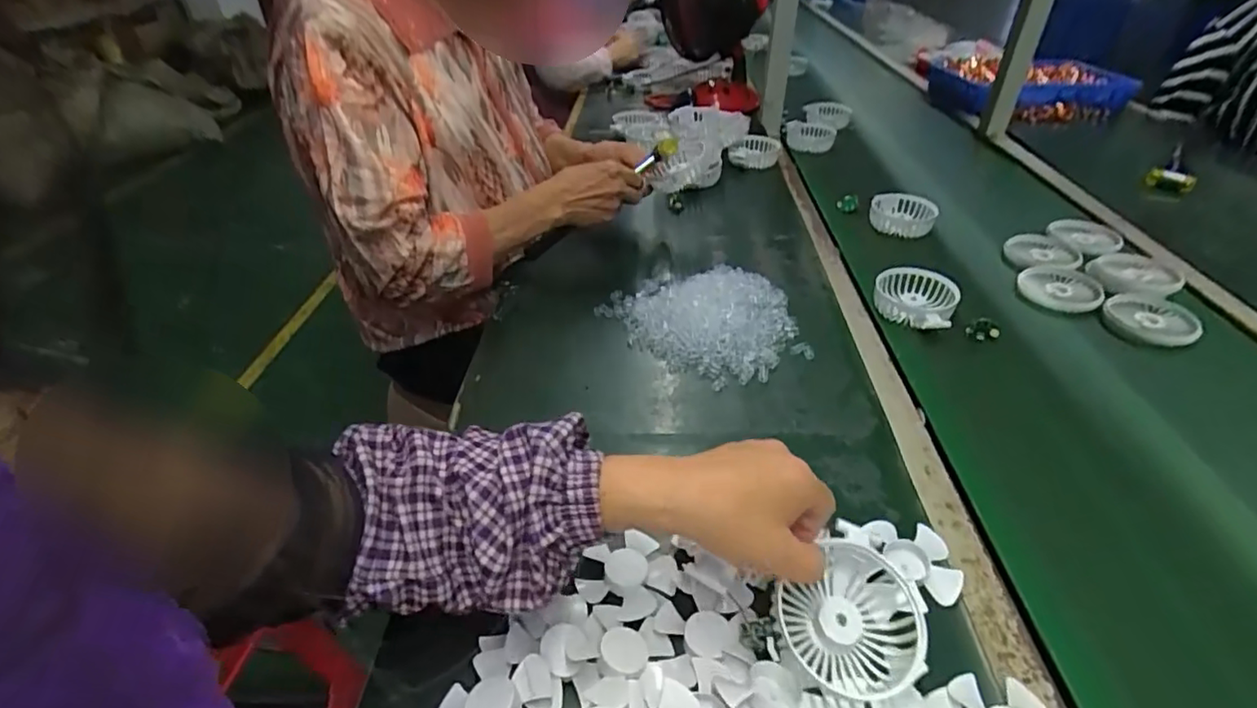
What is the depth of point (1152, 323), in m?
0.707
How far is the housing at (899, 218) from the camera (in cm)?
92.2
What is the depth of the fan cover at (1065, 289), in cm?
77.2
